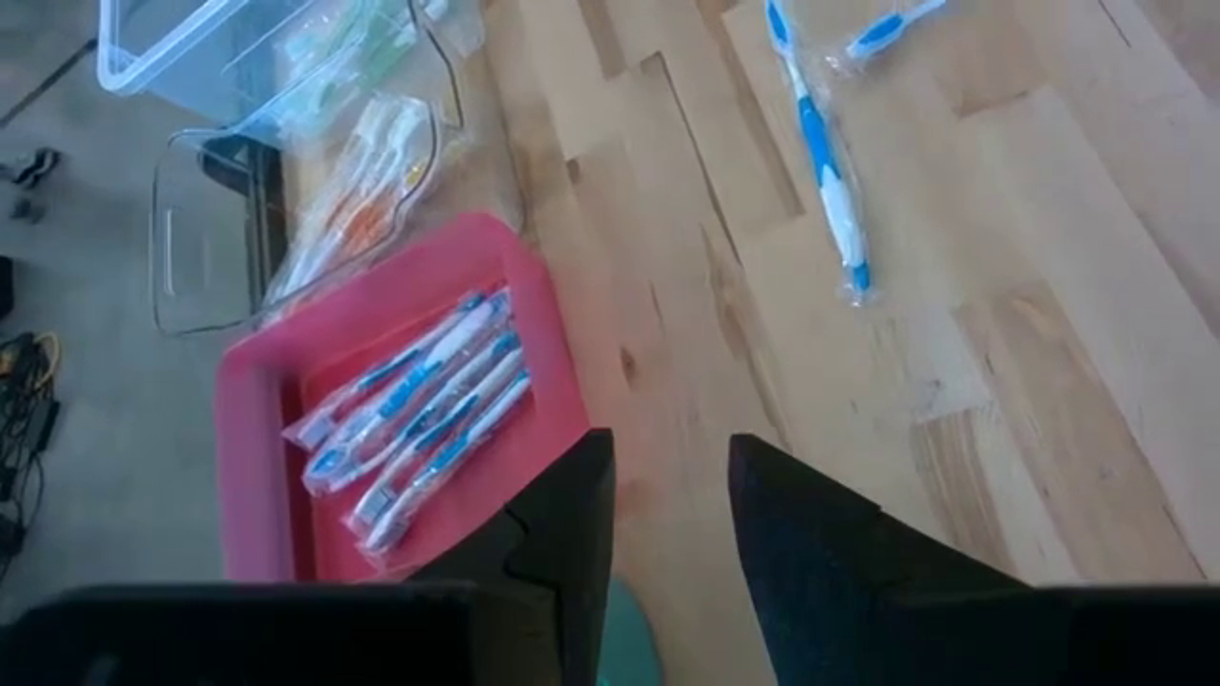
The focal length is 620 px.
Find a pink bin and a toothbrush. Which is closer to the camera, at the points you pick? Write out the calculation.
Pink bin: at (290, 544), depth ≈ 43.4 cm
Toothbrush: at (835, 193), depth ≈ 33.3 cm
Comparison: 33.3 < 43.4
Answer: toothbrush
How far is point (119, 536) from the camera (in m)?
1.94
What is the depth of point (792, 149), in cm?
35.8
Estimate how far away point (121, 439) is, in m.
2.04
